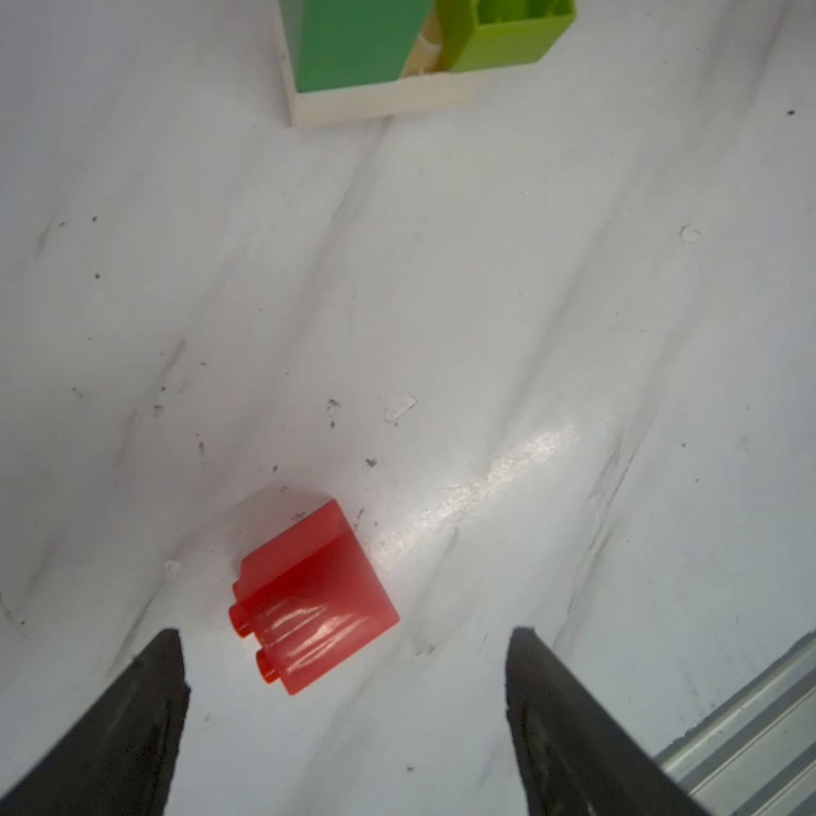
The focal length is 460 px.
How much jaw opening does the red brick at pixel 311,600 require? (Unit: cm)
around 3.7 centimeters
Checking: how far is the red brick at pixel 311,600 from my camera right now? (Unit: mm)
around 130 millimeters
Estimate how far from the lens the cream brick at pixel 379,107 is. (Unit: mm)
around 149 millimeters
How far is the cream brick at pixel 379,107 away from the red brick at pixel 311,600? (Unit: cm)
around 14.6 centimeters
